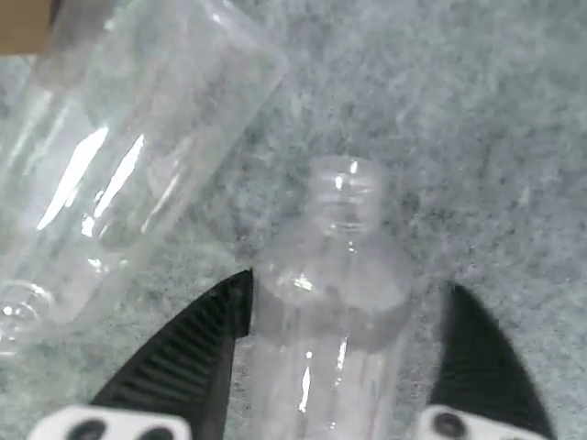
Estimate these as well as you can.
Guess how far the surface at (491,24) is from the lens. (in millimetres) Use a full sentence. The range from the camera to the surface at (491,24) is 114 mm.
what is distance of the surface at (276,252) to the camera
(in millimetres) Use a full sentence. Seen from the camera, the surface at (276,252) lies at a depth of 131 mm.
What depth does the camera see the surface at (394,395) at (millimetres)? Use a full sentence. The depth of the surface at (394,395) is 154 mm.
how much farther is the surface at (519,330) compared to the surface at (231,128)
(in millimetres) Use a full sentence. The extra depth of the surface at (519,330) over the surface at (231,128) is 30 mm.
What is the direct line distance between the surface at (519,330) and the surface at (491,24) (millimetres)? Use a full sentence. The vector from the surface at (519,330) to the surface at (491,24) has a length of 105 mm.
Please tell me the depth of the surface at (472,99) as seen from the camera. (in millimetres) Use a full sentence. Judging by eye, the surface at (472,99) is 121 mm from the camera.
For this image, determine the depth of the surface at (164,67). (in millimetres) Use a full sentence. The camera's distance to the surface at (164,67) comes out to 116 mm.
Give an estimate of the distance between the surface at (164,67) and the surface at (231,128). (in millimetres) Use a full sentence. Measured in 3D, the distance from the surface at (164,67) to the surface at (231,128) is 24 mm.
